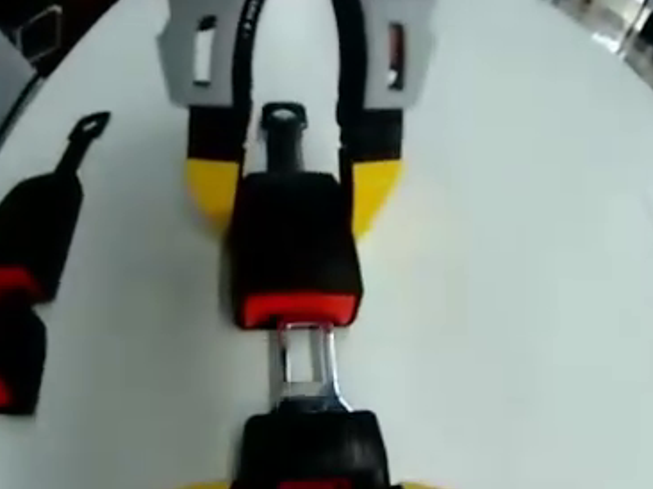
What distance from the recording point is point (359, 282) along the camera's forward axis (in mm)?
141

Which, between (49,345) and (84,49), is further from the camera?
(84,49)

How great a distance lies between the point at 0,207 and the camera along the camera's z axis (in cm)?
14.6

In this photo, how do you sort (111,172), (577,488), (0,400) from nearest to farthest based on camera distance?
1. (0,400)
2. (577,488)
3. (111,172)

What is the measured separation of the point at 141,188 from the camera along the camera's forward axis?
0.639ft

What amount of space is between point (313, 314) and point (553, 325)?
0.136 meters

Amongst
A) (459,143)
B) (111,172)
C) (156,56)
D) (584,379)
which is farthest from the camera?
(156,56)

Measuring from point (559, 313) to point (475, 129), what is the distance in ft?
0.512

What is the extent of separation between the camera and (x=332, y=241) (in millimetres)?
149

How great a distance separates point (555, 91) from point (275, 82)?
34.2 cm

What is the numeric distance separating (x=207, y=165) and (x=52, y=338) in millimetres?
107

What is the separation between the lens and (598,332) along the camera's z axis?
7.09 inches

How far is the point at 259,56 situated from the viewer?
0.299 meters

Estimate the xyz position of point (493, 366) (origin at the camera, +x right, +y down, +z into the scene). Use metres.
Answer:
(0.080, 0.054, 0.158)

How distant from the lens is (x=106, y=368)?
13.4 centimetres

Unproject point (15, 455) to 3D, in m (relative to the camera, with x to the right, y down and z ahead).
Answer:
(-0.137, 0.084, 0.102)

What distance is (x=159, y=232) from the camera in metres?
0.178

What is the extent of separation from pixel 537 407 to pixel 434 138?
185 mm

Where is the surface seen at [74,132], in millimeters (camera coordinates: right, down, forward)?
(-177, -91, 221)

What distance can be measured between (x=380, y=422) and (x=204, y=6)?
0.170 metres

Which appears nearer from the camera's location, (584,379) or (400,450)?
(400,450)

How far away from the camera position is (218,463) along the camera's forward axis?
0.393ft

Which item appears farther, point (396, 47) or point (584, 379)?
point (584, 379)
